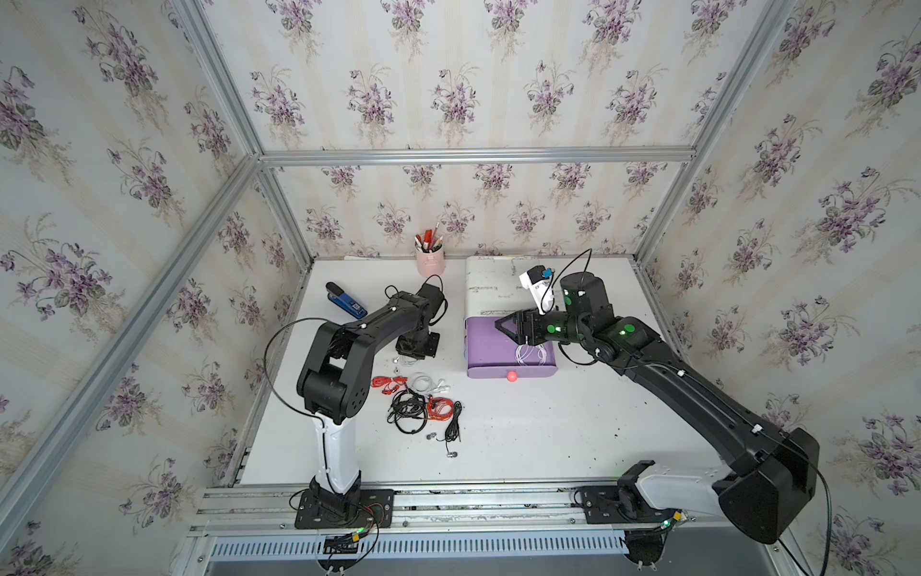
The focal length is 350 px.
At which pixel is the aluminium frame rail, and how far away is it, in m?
(268, 158), 0.953 m
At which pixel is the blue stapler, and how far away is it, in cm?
(336, 294), 107.5 cm
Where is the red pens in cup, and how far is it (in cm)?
(427, 242), 113.7 cm
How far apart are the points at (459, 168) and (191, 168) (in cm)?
64.1
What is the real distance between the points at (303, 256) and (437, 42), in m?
0.790
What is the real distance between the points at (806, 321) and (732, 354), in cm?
21.6
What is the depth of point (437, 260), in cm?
111.4
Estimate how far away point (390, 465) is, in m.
0.870
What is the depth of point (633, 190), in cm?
108.8
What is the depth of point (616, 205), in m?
1.135
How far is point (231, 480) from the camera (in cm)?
81.6
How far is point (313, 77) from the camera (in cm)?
83.2
